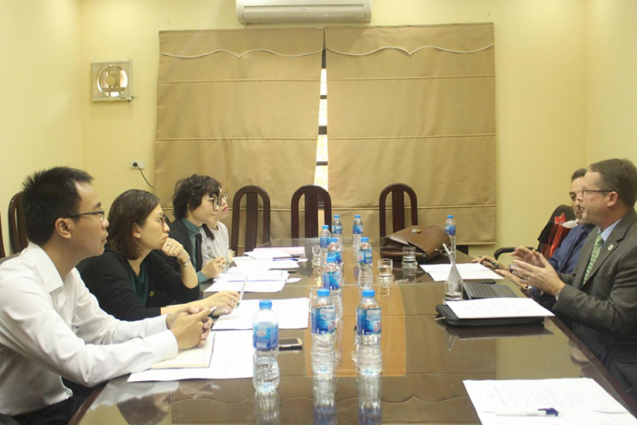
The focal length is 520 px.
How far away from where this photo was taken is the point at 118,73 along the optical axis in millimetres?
4898

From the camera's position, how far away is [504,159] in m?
4.82

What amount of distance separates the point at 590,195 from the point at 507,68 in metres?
2.89

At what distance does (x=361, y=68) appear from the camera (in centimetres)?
480

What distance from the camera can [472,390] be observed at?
1136mm

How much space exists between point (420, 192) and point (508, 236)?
919mm

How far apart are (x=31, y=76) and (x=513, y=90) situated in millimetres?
4088

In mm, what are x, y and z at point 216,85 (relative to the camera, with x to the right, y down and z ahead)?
(-946, -1170, 4852)

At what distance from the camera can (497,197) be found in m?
4.84

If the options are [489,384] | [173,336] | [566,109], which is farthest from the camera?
[566,109]

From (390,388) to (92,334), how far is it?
1010mm

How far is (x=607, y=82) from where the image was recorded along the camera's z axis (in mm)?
4359

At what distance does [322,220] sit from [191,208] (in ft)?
6.62

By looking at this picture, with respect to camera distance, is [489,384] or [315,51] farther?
[315,51]

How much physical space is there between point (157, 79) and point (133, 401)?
13.9 feet

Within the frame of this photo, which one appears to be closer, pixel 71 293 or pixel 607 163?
pixel 71 293

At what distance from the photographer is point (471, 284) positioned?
7.13ft

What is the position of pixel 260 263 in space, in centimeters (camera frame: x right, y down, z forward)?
(-33, 29, 299)

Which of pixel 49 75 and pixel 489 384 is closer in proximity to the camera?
pixel 489 384

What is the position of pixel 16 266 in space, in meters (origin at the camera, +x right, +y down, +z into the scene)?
(-0.80, 0.14, 1.39)

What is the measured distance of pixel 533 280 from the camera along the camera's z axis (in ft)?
7.20

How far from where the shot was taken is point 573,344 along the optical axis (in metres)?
1.45

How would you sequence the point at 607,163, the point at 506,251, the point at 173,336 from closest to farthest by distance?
1. the point at 173,336
2. the point at 607,163
3. the point at 506,251
